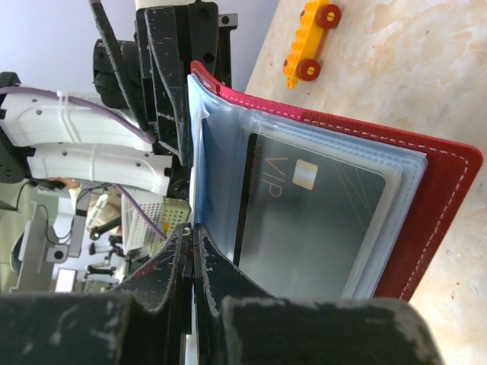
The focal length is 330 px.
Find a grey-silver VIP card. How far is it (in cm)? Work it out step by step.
Position in the image: (311, 195)
Opposite edges: (241, 207), (364, 241)
Span in pixels = sqrt((364 - 241)**2 + (241 - 207)**2) = 128 px
Real span ~ 5.2 cm
Depth = focal length * real span / span in pixels = 330 * 5.2 / 128 = 13.4 cm
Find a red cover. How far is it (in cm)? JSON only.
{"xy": [455, 159], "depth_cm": 9.7}
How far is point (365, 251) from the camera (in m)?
0.121
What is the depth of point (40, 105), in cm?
38.7
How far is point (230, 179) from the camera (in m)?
0.146
